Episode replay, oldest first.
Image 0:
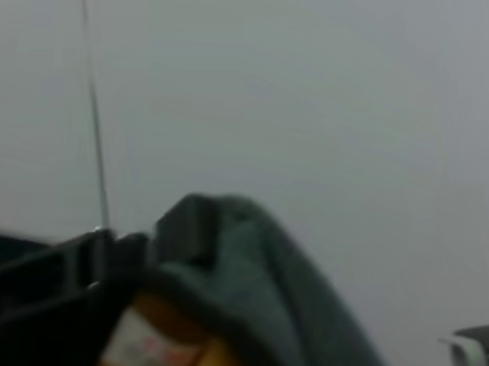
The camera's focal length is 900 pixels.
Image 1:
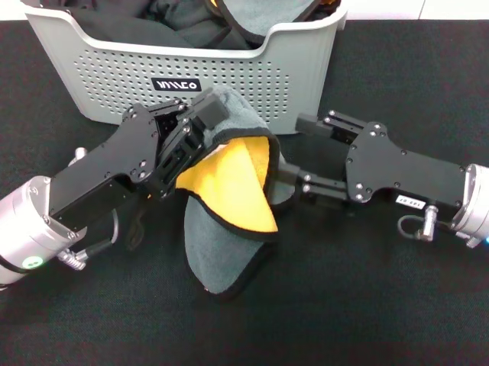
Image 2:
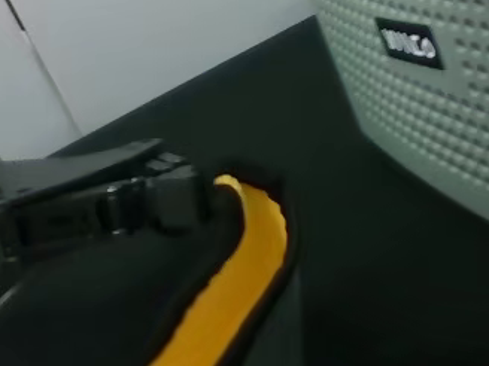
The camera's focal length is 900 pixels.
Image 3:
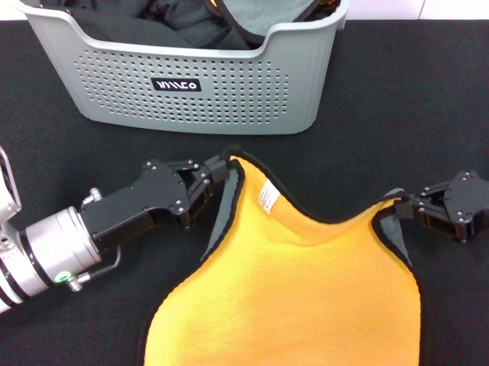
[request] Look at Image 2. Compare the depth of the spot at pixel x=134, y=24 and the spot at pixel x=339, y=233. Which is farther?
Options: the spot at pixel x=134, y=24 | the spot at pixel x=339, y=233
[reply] the spot at pixel x=134, y=24
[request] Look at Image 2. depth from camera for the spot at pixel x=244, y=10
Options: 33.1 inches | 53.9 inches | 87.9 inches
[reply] 33.1 inches
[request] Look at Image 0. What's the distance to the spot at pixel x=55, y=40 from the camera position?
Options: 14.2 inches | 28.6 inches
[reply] 28.6 inches
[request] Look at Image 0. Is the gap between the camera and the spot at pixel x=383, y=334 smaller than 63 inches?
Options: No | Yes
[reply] Yes
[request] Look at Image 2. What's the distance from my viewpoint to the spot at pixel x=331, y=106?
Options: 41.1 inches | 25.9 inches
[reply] 25.9 inches
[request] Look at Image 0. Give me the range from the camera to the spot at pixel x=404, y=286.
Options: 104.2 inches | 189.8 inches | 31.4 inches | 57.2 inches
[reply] 31.4 inches
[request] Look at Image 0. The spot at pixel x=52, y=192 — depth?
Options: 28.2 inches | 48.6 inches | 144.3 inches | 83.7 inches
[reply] 28.2 inches
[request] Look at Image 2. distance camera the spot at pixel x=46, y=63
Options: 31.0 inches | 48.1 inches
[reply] 31.0 inches
